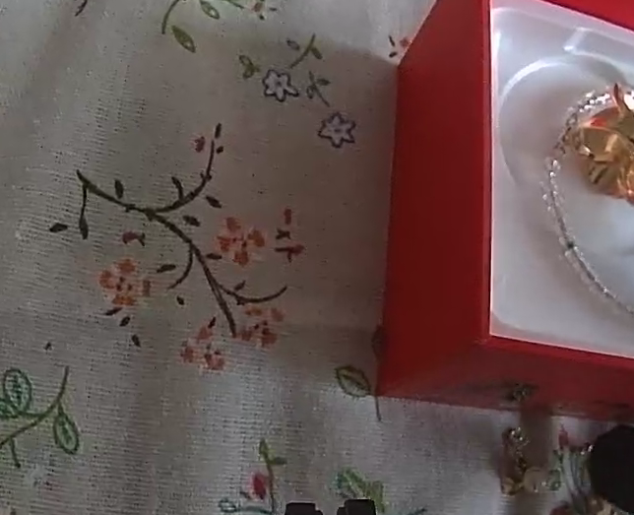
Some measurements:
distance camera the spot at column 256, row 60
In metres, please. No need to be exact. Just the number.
0.18
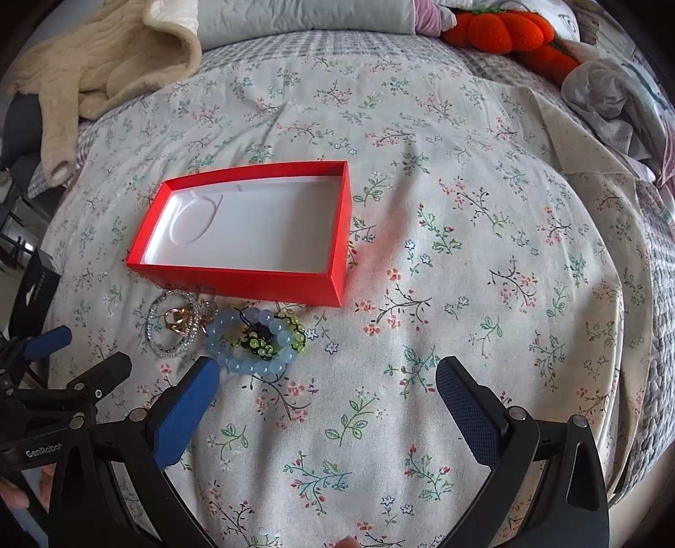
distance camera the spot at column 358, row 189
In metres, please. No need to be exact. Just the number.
0.24
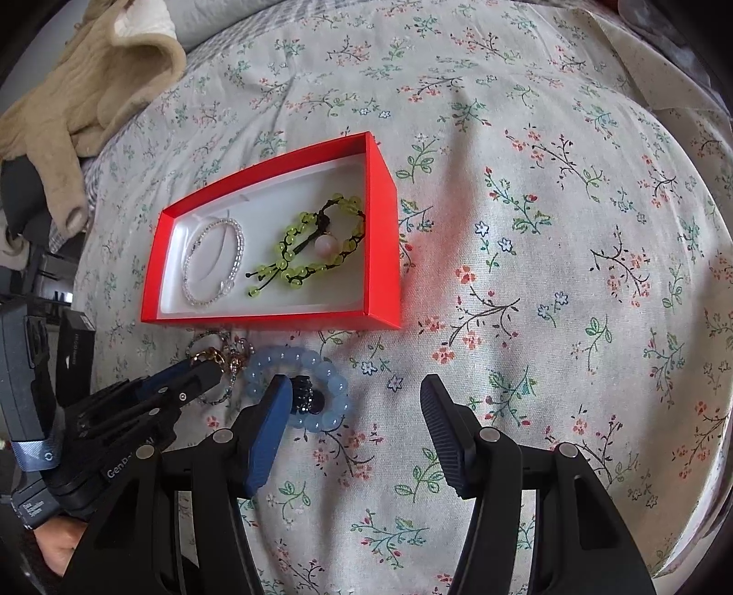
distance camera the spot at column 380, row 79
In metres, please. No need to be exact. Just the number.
0.21
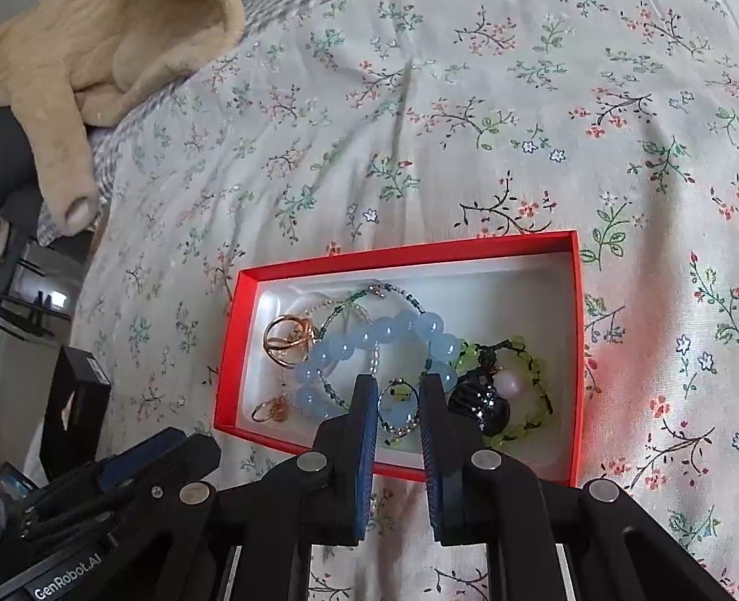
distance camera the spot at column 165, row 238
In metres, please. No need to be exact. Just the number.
0.38
